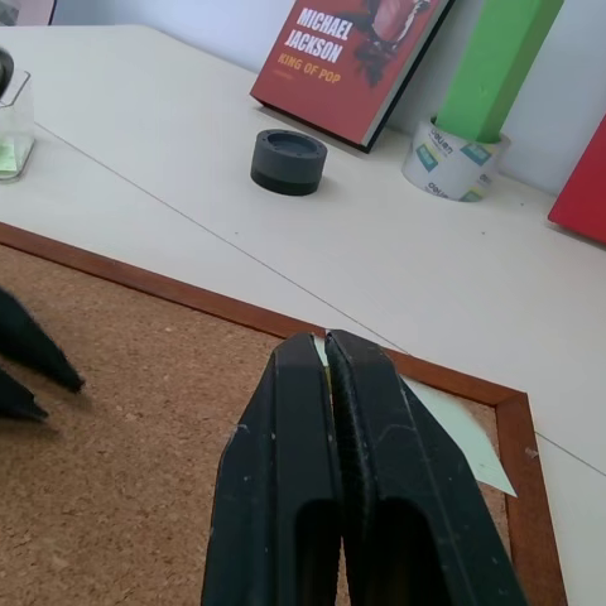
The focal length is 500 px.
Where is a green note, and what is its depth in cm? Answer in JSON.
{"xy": [510, 30], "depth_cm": 43.7}
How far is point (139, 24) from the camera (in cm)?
86.2
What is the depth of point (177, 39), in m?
0.83
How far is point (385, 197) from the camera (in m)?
0.47
